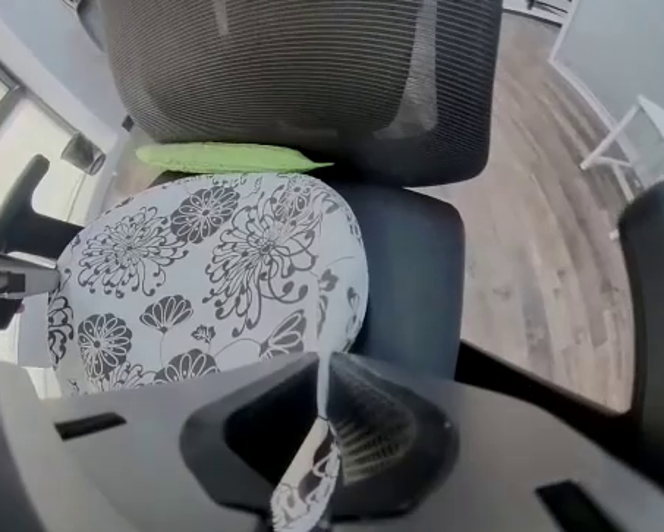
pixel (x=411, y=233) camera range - 22 centimeters
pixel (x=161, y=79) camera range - 17 centimeters
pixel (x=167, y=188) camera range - 24 centimeters
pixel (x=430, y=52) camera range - 11 centimeters
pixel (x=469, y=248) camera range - 65 centimeters
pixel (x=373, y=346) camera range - 19 centimeters
